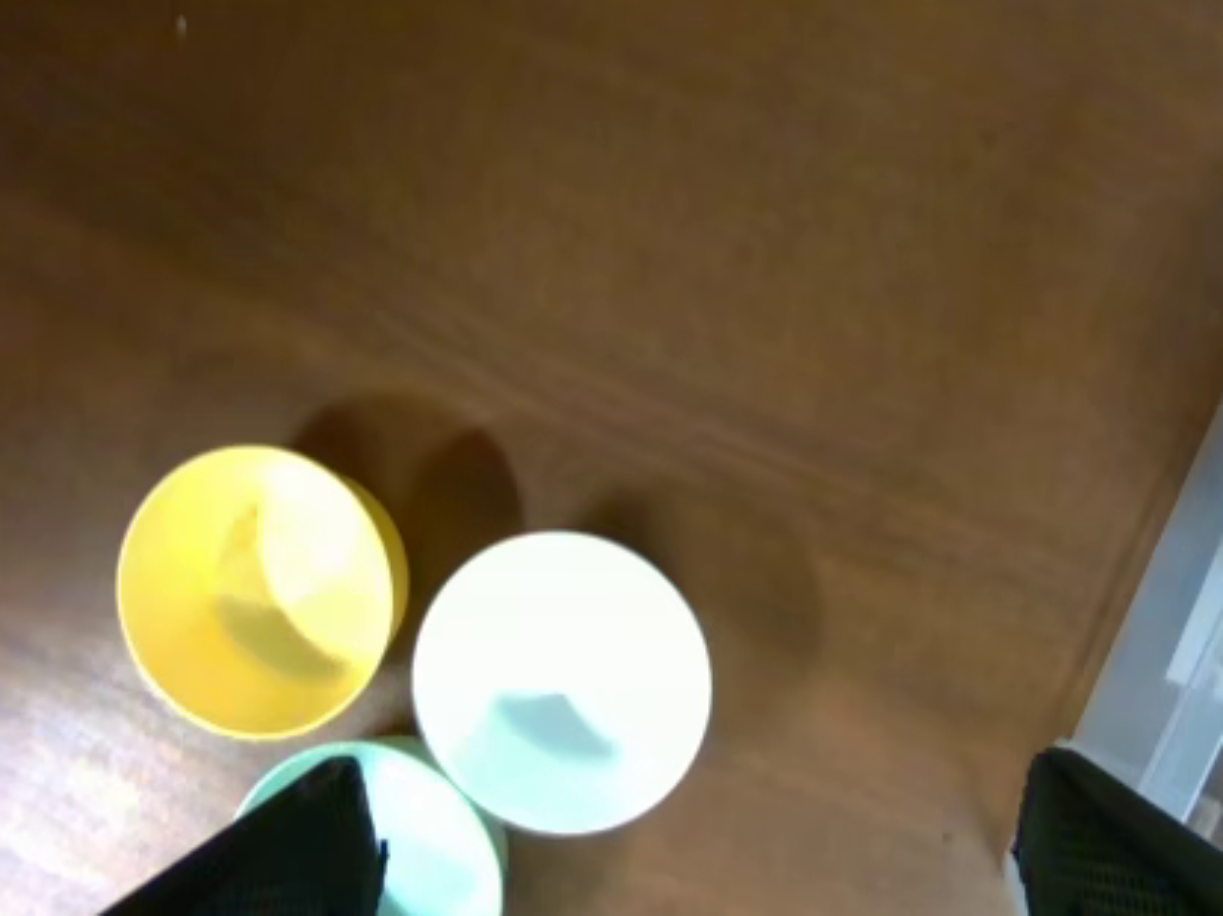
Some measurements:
How wide should I open the fingers to get around the white dish at column 559, row 672? In cm, please.

12.1cm

What distance separates the white dish at column 559, row 672 from the camera? In cm, please.

42.4cm

